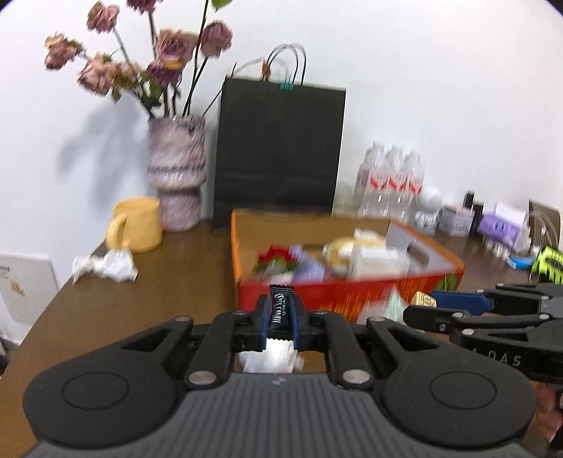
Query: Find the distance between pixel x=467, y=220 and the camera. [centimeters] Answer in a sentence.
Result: Measured from the camera, pixel x=467, y=220 is 70.0 centimeters away.
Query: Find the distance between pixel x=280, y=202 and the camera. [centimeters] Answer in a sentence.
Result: Measured from the camera, pixel x=280, y=202 is 55.2 centimeters away.
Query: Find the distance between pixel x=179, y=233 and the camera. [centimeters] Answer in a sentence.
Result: Measured from the camera, pixel x=179, y=233 is 53.0 centimeters away.
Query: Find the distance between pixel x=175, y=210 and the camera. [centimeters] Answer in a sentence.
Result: Measured from the camera, pixel x=175, y=210 is 52.4 centimeters away.
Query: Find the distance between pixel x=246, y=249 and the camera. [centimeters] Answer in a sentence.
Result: Measured from the camera, pixel x=246, y=249 is 48.4 centimeters away.
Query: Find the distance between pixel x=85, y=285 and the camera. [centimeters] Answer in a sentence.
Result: Measured from the camera, pixel x=85, y=285 is 31.5 centimeters away.
